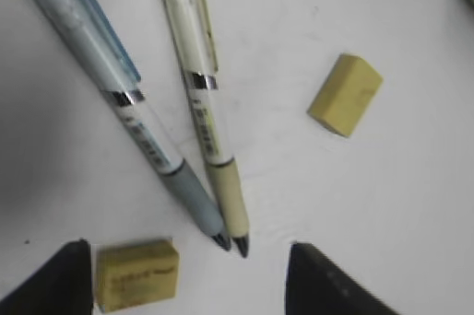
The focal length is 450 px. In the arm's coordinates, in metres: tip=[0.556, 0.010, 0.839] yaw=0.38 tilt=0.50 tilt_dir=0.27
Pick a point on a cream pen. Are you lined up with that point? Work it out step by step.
Cream pen: pixel (202, 100)
Spot straight below the gripper: (108, 179)
Gap right in the picture ~ 0.036 m
Gap up in the picture ~ 0.028 m
Picture right, in the arm's axes = (cos(yaw), sin(yaw)) = (cos(0.38), sin(0.38)) = (0.929, 0.371)
Picture up, in the arm's axes = (-sin(yaw), cos(yaw)) = (-0.371, 0.929)
Move = gap right * picture right + gap up * picture up = 0.036 * (0.929, 0.371) + 0.028 * (-0.371, 0.929) = (0.023, 0.039) m
Goal = tip + move = (0.556, 0.010) + (0.023, 0.039) = (0.579, 0.049) m
Length of the move = sqrt(0.023**2 + 0.039**2) = 0.045 m
Lined up (within 0.02 m)? 0.045 >= 0.02, so no
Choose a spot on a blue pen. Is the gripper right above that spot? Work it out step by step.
Blue pen: pixel (126, 100)
Spot straight below the gripper: (108, 179)
Gap right in the picture ~ 0.006 m
Gap up in the picture ~ 0.032 m
Picture right, in the arm's axes = (cos(yaw), sin(yaw)) = (cos(0.38), sin(0.38)) = (0.929, 0.371)
Picture up, in the arm's axes = (-sin(yaw), cos(yaw)) = (-0.371, 0.929)
Move = gap right * picture right + gap up * picture up = 0.006 * (0.929, 0.371) + 0.032 * (-0.371, 0.929) = (-0.006, 0.032) m
Goal = tip + move = (0.556, 0.010) + (-0.006, 0.032) = (0.550, 0.042) m
Length of the move = sqrt((-0.006)**2 + 0.032**2) = 0.033 m
Lined up (within 0.02 m)? 0.033 >= 0.02, so no
